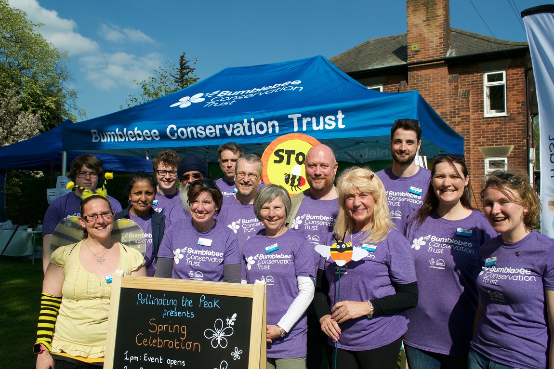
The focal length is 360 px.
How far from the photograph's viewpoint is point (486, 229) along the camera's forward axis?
2.01 meters

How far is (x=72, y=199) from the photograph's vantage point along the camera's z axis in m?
3.27

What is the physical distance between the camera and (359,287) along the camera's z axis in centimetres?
196

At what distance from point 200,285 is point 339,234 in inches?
32.7

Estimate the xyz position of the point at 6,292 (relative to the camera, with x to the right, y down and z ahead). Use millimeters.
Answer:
(-4505, 1804, 6047)

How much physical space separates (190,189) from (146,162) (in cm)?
869

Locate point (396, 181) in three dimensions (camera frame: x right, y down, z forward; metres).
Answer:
(0.92, -0.02, 2.79)

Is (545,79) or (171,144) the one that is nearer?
(545,79)

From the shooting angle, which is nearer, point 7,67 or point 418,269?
point 418,269

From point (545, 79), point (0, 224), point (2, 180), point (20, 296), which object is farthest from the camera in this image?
point (2, 180)

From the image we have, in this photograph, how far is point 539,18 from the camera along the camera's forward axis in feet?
8.51

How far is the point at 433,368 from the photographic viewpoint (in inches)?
80.0

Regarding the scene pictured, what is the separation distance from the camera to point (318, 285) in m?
2.18

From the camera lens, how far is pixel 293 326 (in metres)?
2.11

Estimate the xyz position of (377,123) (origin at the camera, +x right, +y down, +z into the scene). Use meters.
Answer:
(1.07, -0.65, 3.86)

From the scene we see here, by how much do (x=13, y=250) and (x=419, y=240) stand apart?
9.55 metres

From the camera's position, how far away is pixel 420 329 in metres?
2.05

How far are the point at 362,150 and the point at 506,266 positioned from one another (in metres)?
5.99

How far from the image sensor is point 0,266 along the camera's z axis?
801cm

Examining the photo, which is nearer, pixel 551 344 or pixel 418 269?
pixel 551 344

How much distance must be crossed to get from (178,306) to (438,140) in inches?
166

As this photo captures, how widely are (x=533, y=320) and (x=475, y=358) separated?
335mm

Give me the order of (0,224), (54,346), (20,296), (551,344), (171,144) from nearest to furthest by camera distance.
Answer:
(551,344), (54,346), (171,144), (20,296), (0,224)
